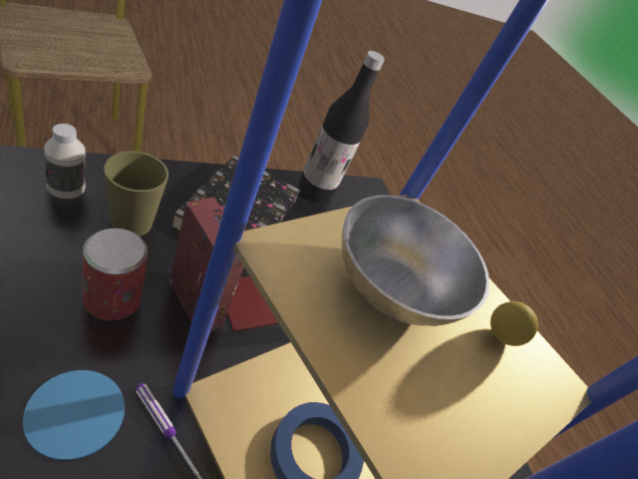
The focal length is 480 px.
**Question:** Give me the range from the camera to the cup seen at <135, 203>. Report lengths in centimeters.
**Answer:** Relative to the camera, the cup seen at <135, 203> sits at a depth of 68.9 cm.

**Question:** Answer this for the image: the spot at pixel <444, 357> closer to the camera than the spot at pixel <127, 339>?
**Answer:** yes

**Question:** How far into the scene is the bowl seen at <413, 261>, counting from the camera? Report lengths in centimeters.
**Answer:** The bowl seen at <413, 261> has a depth from the camera of 46.3 cm.

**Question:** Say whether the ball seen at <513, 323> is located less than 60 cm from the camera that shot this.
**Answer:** yes

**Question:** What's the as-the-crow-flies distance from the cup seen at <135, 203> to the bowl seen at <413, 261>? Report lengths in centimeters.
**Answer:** The 3D distance between the cup seen at <135, 203> and the bowl seen at <413, 261> comes to 42.6 cm.

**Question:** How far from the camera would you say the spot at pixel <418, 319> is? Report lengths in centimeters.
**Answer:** The distance between the lens and the spot at pixel <418, 319> is 36.7 cm.

